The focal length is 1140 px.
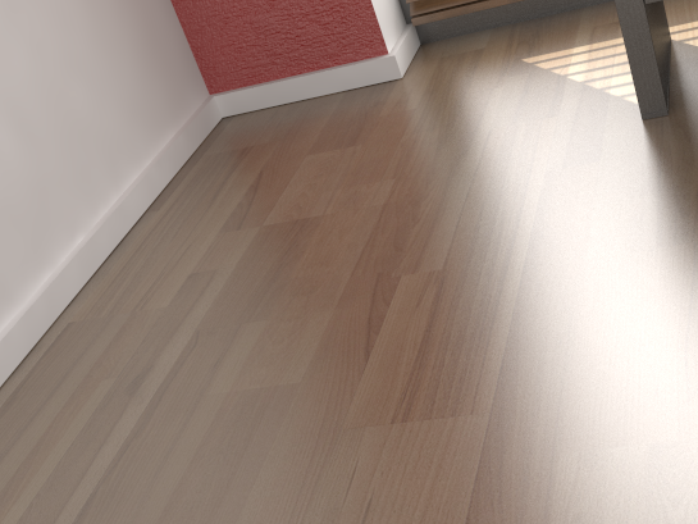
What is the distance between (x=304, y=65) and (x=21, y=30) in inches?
30.8

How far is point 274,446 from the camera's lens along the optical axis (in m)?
1.59

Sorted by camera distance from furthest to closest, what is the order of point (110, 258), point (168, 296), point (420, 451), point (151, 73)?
point (151, 73) > point (110, 258) > point (168, 296) > point (420, 451)

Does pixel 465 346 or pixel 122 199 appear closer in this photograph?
pixel 465 346

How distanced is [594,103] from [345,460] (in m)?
1.07

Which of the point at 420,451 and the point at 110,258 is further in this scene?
the point at 110,258

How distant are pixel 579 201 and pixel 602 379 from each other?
0.52m

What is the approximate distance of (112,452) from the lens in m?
1.72

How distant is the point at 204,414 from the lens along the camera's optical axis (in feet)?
5.66

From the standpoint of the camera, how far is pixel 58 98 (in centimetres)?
234

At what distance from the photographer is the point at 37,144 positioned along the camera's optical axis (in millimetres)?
2260

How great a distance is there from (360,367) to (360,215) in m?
0.52

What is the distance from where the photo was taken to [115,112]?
253cm

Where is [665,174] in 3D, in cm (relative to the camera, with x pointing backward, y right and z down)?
(-190, 54, -15)

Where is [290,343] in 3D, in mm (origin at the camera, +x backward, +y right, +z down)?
(-1823, -93, 131)

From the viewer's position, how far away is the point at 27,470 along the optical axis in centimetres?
176

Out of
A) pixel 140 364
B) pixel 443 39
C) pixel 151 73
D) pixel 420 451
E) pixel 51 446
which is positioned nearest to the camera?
pixel 420 451

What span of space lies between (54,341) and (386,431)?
32.9 inches

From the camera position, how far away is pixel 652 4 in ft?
7.02

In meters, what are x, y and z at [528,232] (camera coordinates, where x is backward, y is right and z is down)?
(-1.88, 0.30, -0.05)

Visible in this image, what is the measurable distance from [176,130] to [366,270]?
986mm

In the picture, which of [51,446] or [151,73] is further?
[151,73]

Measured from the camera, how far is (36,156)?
2.25 metres
